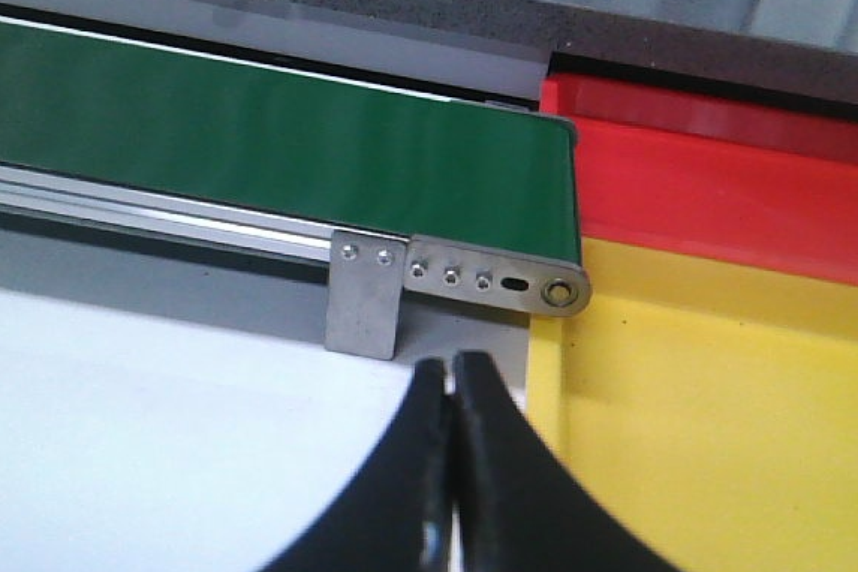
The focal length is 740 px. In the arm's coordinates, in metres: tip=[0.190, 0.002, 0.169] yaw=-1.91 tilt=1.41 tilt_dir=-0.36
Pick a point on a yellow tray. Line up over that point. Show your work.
Yellow tray: at (752, 437)
Going straight down, the gripper lands: below the image
Offset right in the image ≈ 0.151 m
Offset up in the image ≈ 0.158 m
Image right, in the arm's axes = (cos(yaw), sin(yaw)) = (cos(-1.91), sin(-1.91)) = (-0.333, -0.943)
Image up, in the arm's axes = (-sin(yaw), cos(yaw)) = (0.943, -0.333)
Move = offset right × image right + offset up × image up = 0.151 × (-0.333, -0.943) + 0.158 × (0.943, -0.333) = (0.099, -0.195) m
Goal = tip + move = (0.190, 0.002) + (0.099, -0.195) = (0.289, -0.193) m
Distance to move = √(0.099² + (-0.195)²) = 0.219 m
Already lined up (within 0.02 m)? 0.219 ≥ 0.02, so no
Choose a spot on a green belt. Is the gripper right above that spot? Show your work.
Green belt: at (271, 147)
Going straight down, the gripper lands: below the image
Offset right in the image ≈ -0.084 m
Offset up in the image ≈ 0.250 m
Image right, in the arm's axes = (cos(yaw), sin(yaw)) = (cos(-1.91), sin(-1.91)) = (-0.333, -0.943)
Image up, in the arm's axes = (-sin(yaw), cos(yaw)) = (0.943, -0.333)
Move = offset right × image right + offset up × image up = -0.084 × (-0.333, -0.943) + 0.250 × (0.943, -0.333) = (0.264, -0.004) m
Goal = tip + move = (0.190, 0.002) + (0.264, -0.004) = (0.454, -0.002) m
Distance to move = √(0.264² + (-0.004)²) = 0.264 m
Lined up (within 0.02 m)? 0.264 ≥ 0.02, so no
